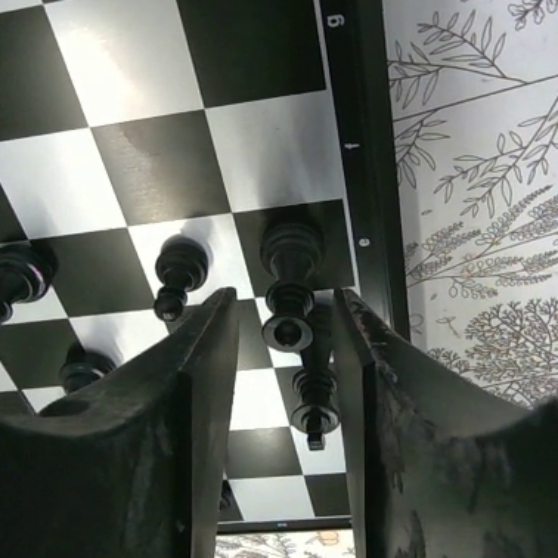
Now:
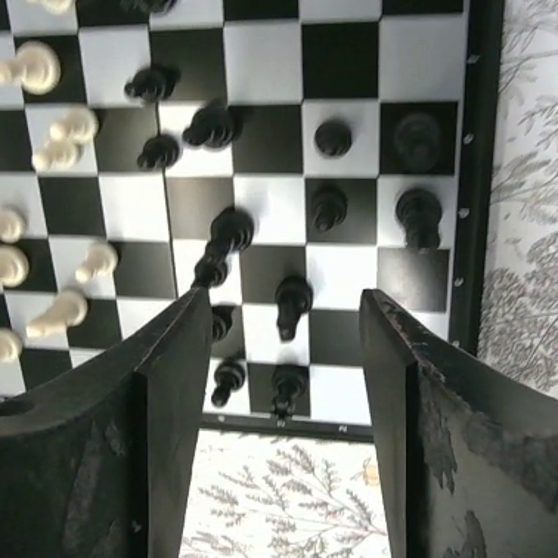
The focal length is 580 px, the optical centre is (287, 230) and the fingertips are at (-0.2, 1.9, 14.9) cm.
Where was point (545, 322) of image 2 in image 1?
[496, 391]
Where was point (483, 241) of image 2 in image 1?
[404, 326]
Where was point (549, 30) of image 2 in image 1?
[460, 68]
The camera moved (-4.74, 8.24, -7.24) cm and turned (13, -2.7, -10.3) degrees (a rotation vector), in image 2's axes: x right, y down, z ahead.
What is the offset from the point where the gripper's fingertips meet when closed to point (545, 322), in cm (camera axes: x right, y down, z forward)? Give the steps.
In image 1: (496, 391)
Lens distortion: small
With the camera's turn undone = (496, 391) rotated by (-13, 2.7, 10.3) degrees = (502, 593)
Disparity in y = 593 − 322 = 271 px
Pixels from centre = 593 − 230 = 363 px
Depth = (focal length × move down − pixels from centre × move ahead) / disparity = (580 × 8.24 − 363 × (-7.24)) / 271 = (4779.2 − (-2628.12)) / 271 = 7407.32 / 271 = 27.3 cm
Right of the camera = (x − centre x) × depth / focal length = (545 − 287) × 27.3 / 580 = 12.1 cm
Down from the camera = (y − centre y) × depth / focal length = (322 − 230) × 27.3 / 580 = 4.3 cm
From the fingertips = (right, down, depth) − fingertips = (12.1, 4.3, 27.3) − (-0.2, 1.9, 14.9) = (12.3, 2.4, 12.4) cm
If I closed now, would that point be between the fingertips? no
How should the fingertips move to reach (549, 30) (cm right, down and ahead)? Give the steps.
In image 1: (460, 68)
Lens distortion: small
With the camera's turn undone = (460, 68) rotated by (-13, 2.7, 10.3) degrees = (499, 237)
Disparity in y = 237 − 30 = 207 px
Pixels from centre = 237 − 230 = 7 px
Depth = (focal length × move down − pixels from centre × move ahead) / disparity = (580 × 8.24 − 7 × (-7.24)) / 207 = (4779.2 − (-50.68)) / 207 = 4829.88 / 207 = 23.3 cm
Right of the camera = (x − centre x) × depth / focal length = (549 − 287) × 23.3 / 580 = 10.5 cm
Down from the camera = (y − centre y) × depth / focal length = (30 − 230) × 23.3 / 580 = -8.0 cm
From the fingertips = (right, down, depth) − fingertips = (10.5, -8.0, 23.3) − (-0.2, 1.9, 14.9) = (10.7, -9.9, 8.4) cm
If I closed now, would that point be between the fingertips? no
